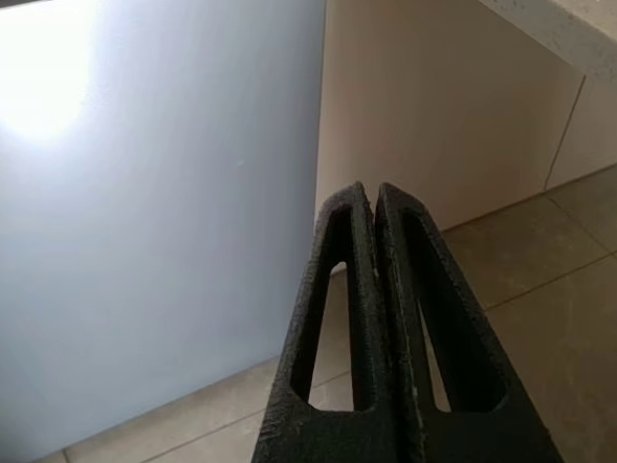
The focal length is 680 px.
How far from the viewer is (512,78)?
1.182 metres

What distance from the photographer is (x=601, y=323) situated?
1341 millimetres

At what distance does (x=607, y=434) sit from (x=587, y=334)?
20.8cm

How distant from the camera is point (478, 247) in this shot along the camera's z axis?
146.7 centimetres

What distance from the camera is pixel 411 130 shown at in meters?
1.153

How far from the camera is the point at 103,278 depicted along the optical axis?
2.982 feet

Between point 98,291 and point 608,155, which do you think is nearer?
point 98,291

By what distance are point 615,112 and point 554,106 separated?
19.5 cm

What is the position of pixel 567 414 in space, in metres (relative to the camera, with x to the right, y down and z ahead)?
(0.453, 0.319, 1.205)

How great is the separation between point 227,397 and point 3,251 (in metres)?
0.532

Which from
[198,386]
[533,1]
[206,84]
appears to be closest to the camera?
[533,1]

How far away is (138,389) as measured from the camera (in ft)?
3.623

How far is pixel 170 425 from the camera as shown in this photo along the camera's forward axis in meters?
1.175

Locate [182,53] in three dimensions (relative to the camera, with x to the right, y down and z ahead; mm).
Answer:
(-137, -195, 751)

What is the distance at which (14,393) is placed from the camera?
974 millimetres

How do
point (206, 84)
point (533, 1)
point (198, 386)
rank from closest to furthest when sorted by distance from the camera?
point (533, 1), point (206, 84), point (198, 386)

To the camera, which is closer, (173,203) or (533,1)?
(533,1)

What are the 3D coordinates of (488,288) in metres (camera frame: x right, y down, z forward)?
(0.363, 0.113, 1.391)

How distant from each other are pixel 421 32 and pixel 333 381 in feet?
1.963

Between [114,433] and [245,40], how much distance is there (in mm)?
722

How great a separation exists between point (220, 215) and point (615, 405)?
2.603ft

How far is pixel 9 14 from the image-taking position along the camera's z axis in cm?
63.7
